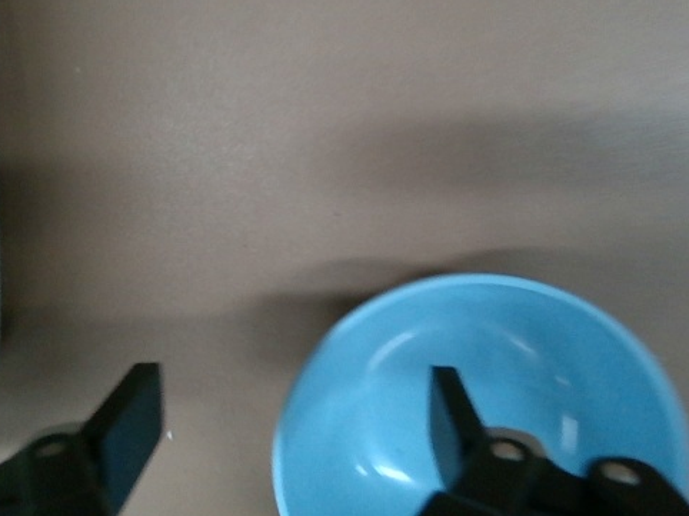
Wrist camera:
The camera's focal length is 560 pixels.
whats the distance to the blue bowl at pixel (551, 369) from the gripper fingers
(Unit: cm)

About 10.7 cm

